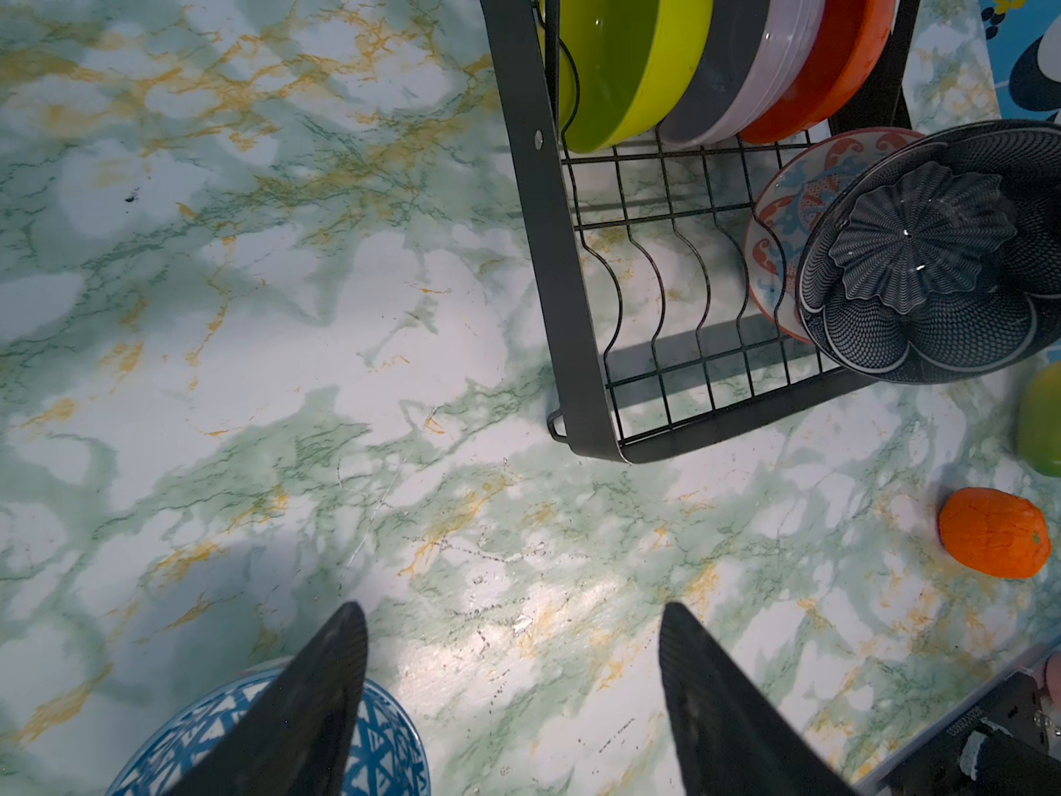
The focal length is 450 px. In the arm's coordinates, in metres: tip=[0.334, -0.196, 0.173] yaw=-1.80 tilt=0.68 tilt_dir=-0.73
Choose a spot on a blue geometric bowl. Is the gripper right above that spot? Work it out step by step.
Blue geometric bowl: pixel (388, 769)
Spot straight below the gripper: (398, 508)
Error right in the picture ≈ -0.009 m
Error up in the picture ≈ -0.093 m
Picture right, in the arm's axes = (cos(yaw), sin(yaw)) = (cos(-1.80), sin(-1.80)) = (-0.227, -0.974)
Picture up, in the arm's axes = (-sin(yaw), cos(yaw)) = (0.974, -0.227)
Move = error right × picture right + error up × picture up = -0.009 × (-0.227, -0.974) + (-0.093) × (0.974, -0.227) = (-0.089, 0.030) m
Target = tip + move = (0.334, -0.196) + (-0.089, 0.030) = (0.245, -0.166) m
Length of the move = √((-0.089)² + 0.030²) = 0.094 m
Lined up (within 0.02 m)? 0.094 ≥ 0.02, so no
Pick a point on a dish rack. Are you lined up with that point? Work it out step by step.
Dish rack: pixel (680, 369)
Spot straight below the gripper: (398, 508)
Error right in the picture ≈ 0.191 m
Error up in the picture ≈ 0.079 m
Picture right, in the arm's axes = (cos(yaw), sin(yaw)) = (cos(-1.80), sin(-1.80)) = (-0.227, -0.974)
Picture up, in the arm's axes = (-sin(yaw), cos(yaw)) = (0.974, -0.227)
Move = error right × picture right + error up × picture up = 0.191 × (-0.227, -0.974) + 0.079 × (0.974, -0.227) = (0.034, -0.204) m
Target = tip + move = (0.334, -0.196) + (0.034, -0.204) = (0.368, -0.400) m
Length of the move = √(0.034² + (-0.204)²) = 0.207 m
Lined up (within 0.02 m)? 0.207 ≥ 0.02, so no
